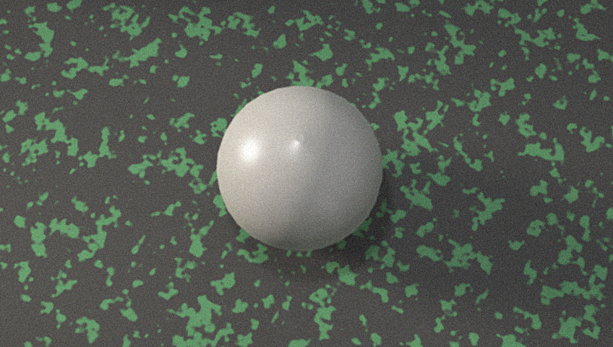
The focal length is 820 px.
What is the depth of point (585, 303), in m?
0.378
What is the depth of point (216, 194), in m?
0.395
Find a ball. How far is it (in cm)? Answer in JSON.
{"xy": [299, 168], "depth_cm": 32.5}
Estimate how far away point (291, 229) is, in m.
0.335
